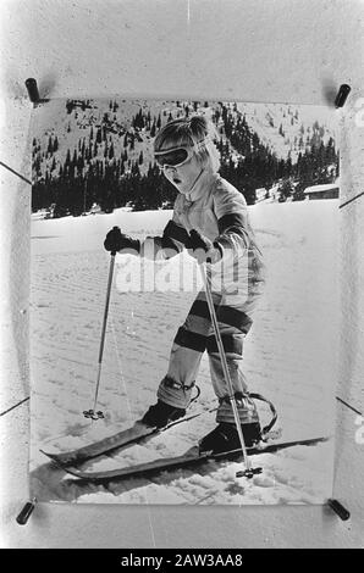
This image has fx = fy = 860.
### Do you know how wide the black and white photograph at (183, 301) is? Reply in plain English.
The black and white photograph at (183, 301) is approximately 18.1 centimeters in width.

### Say the depth of the black and white photograph at (183, 301). Reply in plain English.
The black and white photograph at (183, 301) sits 51.0 centimeters from the camera.

